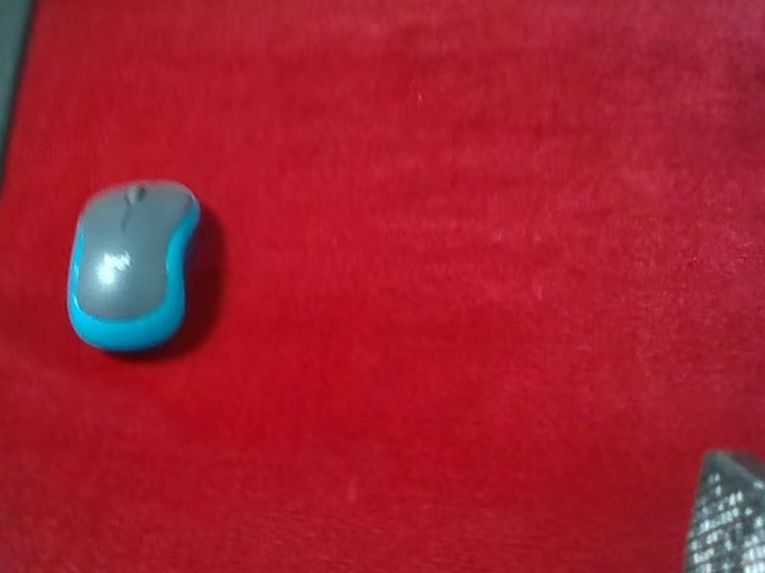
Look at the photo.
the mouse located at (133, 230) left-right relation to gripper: left
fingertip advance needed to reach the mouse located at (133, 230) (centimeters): 30.6
